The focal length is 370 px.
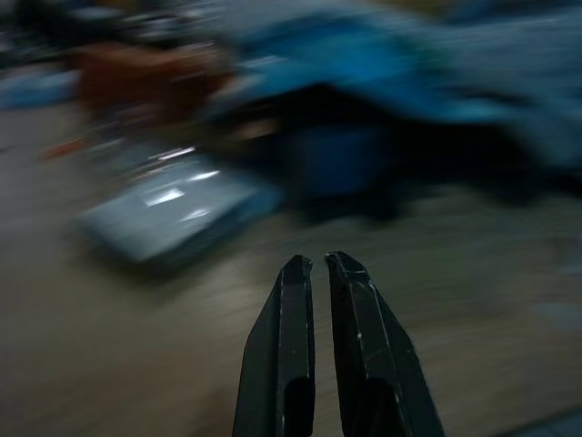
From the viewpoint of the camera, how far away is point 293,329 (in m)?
0.07

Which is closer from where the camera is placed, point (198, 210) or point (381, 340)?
point (381, 340)

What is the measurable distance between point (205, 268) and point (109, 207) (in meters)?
0.07

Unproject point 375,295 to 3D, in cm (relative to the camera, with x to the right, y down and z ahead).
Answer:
(1.7, 1.7, 8.2)

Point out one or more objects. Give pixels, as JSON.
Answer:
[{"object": "silver pack", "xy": [174, 205]}]

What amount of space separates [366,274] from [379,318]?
15mm

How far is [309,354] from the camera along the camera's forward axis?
0.07 meters

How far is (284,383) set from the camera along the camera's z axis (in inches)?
2.49

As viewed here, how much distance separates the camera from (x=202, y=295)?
0.20 meters

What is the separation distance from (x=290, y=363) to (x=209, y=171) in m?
0.21

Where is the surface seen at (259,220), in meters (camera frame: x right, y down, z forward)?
(-0.024, 0.001, 0.252)

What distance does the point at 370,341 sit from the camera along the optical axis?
0.230ft

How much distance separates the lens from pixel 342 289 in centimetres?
8.9

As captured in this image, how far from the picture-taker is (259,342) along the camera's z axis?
74 millimetres

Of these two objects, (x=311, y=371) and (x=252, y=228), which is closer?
(x=311, y=371)

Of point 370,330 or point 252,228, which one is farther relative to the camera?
point 252,228

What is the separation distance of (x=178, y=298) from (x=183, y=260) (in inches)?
0.85

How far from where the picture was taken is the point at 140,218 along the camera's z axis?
0.707ft
